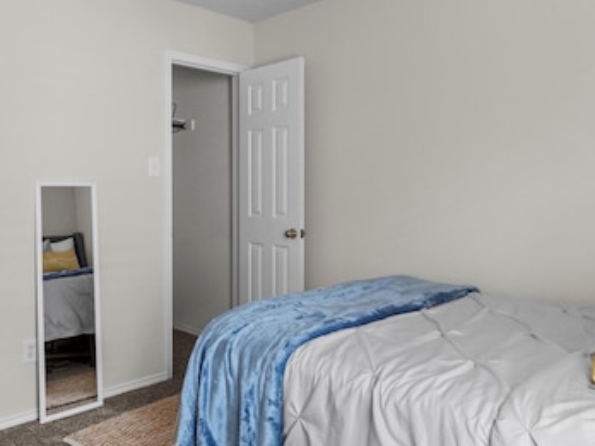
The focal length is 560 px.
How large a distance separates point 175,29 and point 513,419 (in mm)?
3028

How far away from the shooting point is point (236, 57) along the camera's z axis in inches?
155

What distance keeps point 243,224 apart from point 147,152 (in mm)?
917

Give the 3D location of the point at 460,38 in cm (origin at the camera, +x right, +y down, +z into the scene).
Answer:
(86, -99, 296)

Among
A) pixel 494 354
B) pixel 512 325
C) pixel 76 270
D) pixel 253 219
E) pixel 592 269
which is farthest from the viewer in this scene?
pixel 253 219

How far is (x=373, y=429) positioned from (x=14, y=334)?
2088mm

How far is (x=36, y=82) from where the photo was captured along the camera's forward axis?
287cm

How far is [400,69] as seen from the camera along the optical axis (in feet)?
10.6

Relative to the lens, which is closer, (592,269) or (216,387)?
(216,387)

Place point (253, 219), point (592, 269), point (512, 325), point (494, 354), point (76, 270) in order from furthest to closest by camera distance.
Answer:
1. point (253, 219)
2. point (76, 270)
3. point (592, 269)
4. point (512, 325)
5. point (494, 354)

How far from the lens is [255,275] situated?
396 centimetres

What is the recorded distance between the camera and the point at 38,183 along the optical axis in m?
2.91

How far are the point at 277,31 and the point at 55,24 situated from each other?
1.54 meters

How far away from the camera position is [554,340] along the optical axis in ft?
6.56

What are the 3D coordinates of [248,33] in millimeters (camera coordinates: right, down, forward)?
(-364, -1410, 4011)

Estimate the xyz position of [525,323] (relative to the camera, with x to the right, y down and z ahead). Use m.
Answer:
(0.86, 0.37, 2.23)

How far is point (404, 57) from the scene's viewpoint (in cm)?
320

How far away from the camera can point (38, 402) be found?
9.76ft

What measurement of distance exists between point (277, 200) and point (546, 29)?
1.86m

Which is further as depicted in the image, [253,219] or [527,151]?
[253,219]

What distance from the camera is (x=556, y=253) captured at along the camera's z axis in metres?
2.72

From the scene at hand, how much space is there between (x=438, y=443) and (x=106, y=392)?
231 centimetres

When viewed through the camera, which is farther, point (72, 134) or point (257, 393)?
point (72, 134)
